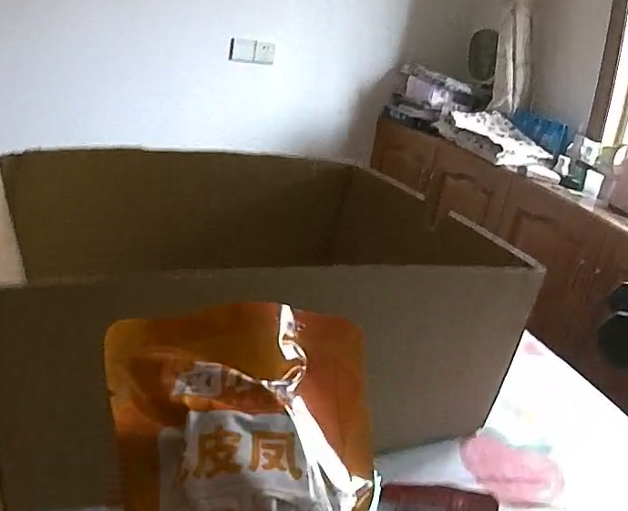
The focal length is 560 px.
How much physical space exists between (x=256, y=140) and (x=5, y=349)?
204.0 centimetres

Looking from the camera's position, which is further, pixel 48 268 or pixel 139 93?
pixel 139 93

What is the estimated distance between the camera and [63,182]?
15.48 inches

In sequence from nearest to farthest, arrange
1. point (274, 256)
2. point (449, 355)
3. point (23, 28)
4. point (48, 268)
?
point (449, 355)
point (48, 268)
point (274, 256)
point (23, 28)

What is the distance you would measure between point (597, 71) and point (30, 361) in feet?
7.055

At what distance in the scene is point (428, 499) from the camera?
0.273 m

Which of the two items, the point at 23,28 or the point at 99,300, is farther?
the point at 23,28

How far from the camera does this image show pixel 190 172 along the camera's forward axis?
0.440 metres

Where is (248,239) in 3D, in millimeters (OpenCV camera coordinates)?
(-56, -14, 487)

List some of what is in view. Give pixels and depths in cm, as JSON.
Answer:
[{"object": "open cardboard box", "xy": [49, 387], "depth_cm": 20.2}]

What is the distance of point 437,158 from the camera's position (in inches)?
80.88

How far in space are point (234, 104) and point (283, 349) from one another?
6.671 ft

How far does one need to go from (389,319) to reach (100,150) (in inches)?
10.19

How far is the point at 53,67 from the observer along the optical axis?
1.695 m

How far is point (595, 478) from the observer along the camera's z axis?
343 millimetres

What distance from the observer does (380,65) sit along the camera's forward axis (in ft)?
7.416

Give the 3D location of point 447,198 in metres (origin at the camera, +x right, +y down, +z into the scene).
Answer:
(0.487, -0.221, 2.023)

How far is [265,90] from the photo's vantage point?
6.879 feet
